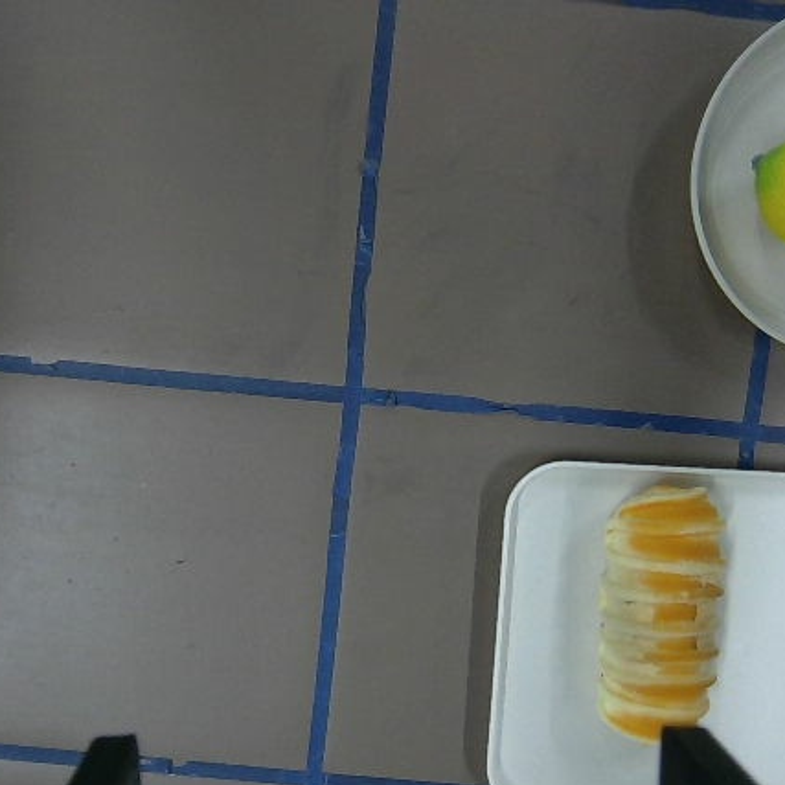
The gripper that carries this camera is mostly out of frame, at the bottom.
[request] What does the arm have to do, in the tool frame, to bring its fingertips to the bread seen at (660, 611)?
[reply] right: 6.7 in, down: 2.6 in, forward: 12.2 in
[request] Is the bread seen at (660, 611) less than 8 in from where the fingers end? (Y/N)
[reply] N
